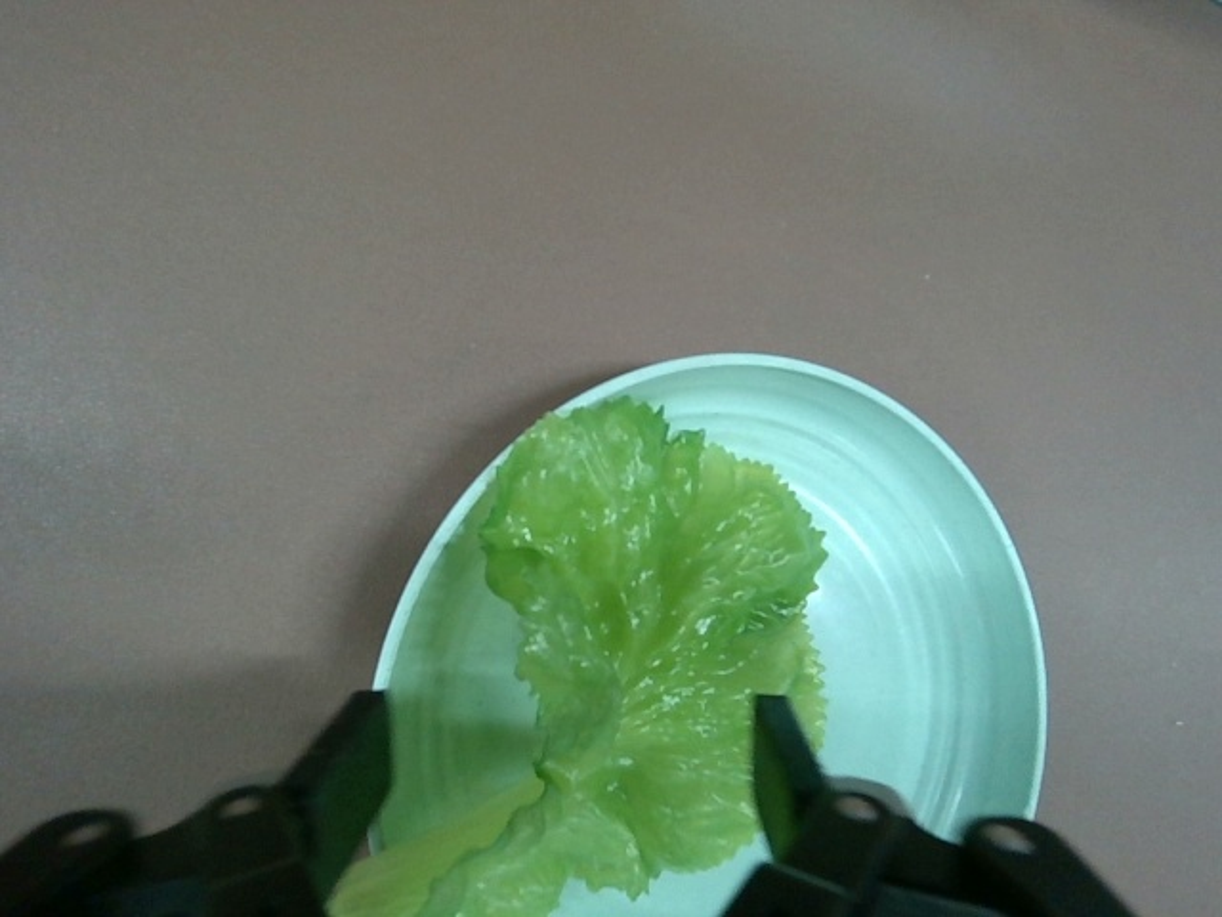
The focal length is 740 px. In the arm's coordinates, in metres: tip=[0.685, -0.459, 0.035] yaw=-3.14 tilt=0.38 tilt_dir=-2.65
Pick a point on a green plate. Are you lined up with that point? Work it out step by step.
Green plate: at (923, 610)
Going straight down, the gripper lands at: (569, 745)
Error right in the picture ≈ 0.121 m
Error up in the picture ≈ 0.022 m
Picture right, in the arm's axes = (cos(yaw), sin(yaw)) = (cos(-3.14), sin(-3.14)) = (-1.000, -0.002)
Picture up, in the arm's axes = (-sin(yaw), cos(yaw)) = (0.002, -1.000)
Move = error right · picture right + error up · picture up = 0.121 · (-1.000, -0.002) + 0.022 · (0.002, -1.000) = (-0.121, -0.022) m
Target = tip + move = (0.685, -0.459) + (-0.121, -0.022) = (0.564, -0.481) m
Length of the move = √((-0.121)² + (-0.022)²) = 0.123 m
Lined up (within 0.02 m)? 0.123 ≥ 0.02, so no
